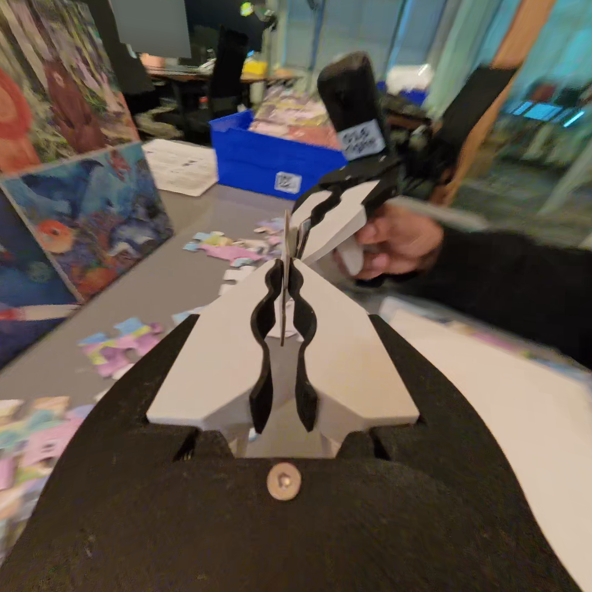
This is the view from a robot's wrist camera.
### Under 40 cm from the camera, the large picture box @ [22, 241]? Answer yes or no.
Yes

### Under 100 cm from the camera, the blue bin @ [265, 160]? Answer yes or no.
Yes

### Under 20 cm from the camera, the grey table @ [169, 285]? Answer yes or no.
No

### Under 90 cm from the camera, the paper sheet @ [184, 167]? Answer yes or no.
Yes

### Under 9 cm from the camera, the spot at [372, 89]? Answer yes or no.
No

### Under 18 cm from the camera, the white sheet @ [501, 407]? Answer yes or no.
No

